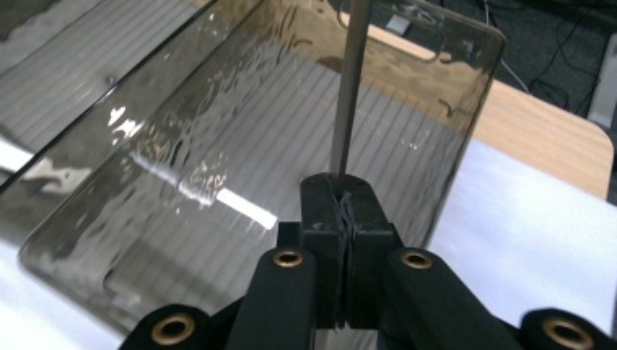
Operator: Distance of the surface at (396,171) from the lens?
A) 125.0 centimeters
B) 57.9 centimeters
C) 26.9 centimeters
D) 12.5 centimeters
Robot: C
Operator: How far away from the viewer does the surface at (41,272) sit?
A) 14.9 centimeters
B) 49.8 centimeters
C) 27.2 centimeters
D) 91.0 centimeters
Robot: A
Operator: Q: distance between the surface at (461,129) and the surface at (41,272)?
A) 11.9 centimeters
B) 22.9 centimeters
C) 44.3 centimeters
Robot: B
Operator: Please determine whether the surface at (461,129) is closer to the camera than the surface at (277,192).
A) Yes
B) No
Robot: A
